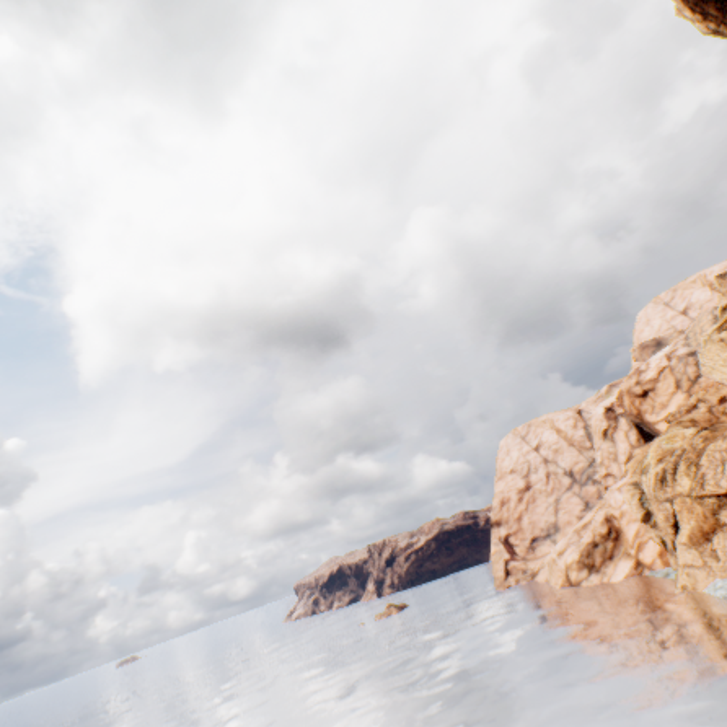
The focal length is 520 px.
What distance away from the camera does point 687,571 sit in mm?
61311

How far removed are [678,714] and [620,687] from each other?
730 cm

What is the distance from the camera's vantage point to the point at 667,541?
67233 mm

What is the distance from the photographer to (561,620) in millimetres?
66239

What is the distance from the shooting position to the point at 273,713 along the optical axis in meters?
68.2

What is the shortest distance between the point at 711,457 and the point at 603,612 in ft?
68.5

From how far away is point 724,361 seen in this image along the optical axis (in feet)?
211

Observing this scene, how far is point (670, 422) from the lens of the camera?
2909 inches

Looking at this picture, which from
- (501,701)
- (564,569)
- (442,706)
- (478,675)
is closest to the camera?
(501,701)

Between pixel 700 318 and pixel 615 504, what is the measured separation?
99.2 feet

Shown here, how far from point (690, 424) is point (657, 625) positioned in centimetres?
2859

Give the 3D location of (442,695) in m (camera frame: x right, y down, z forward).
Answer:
(6.87, 31.41, 53.18)

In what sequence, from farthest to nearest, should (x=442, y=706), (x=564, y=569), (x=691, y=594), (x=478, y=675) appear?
1. (x=564, y=569)
2. (x=691, y=594)
3. (x=478, y=675)
4. (x=442, y=706)

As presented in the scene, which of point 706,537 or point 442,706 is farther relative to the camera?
point 706,537

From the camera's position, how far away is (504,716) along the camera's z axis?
4318 cm

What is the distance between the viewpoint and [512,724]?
41.1 m

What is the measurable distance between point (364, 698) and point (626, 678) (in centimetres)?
2996

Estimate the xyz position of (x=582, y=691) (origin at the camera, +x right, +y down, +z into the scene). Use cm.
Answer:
(1583, 2436, 4302)

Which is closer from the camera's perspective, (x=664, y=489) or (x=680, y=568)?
(x=680, y=568)

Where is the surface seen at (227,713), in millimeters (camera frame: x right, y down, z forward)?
(-20669, 50602, 77292)

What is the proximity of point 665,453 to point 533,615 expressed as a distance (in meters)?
26.7

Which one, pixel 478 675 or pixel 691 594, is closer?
pixel 478 675

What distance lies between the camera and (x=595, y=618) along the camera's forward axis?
204 feet
